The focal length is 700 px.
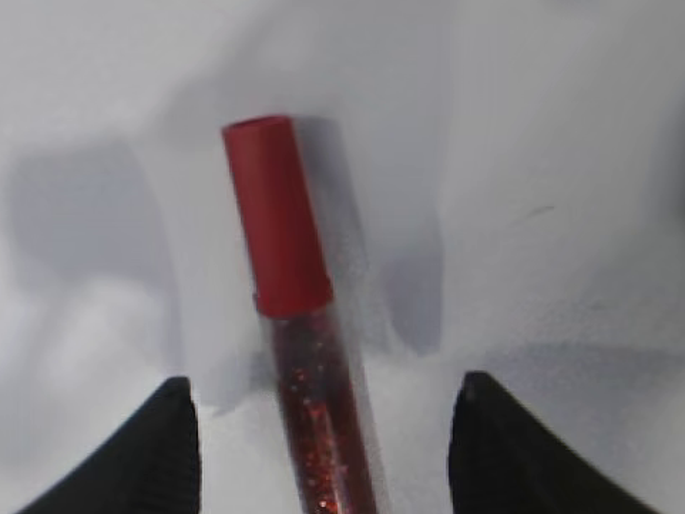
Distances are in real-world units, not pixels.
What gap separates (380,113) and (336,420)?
0.182 ft

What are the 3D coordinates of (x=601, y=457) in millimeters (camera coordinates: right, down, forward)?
(54, 42, 147)

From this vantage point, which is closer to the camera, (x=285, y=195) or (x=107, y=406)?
(x=285, y=195)

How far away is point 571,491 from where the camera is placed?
0.269ft

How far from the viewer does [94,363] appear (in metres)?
0.133

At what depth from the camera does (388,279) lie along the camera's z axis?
132mm

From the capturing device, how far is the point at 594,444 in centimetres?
14.6

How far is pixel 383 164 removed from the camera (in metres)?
0.126

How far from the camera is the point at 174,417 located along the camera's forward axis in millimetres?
100

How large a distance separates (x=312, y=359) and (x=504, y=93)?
0.189 ft

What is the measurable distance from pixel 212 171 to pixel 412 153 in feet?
0.117

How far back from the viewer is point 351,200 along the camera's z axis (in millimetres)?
127

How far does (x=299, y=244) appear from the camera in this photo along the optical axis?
0.115 meters

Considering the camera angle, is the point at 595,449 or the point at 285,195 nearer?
the point at 285,195

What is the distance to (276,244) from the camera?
114mm

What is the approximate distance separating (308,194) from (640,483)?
95 millimetres

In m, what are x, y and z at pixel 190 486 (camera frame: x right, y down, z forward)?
(-0.024, 0.036, 0.109)

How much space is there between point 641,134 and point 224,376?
0.293 ft

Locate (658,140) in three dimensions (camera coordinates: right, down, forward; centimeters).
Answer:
(5.7, -2.1, 12.8)

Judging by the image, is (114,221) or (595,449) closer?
(114,221)

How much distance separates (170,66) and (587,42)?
72 mm
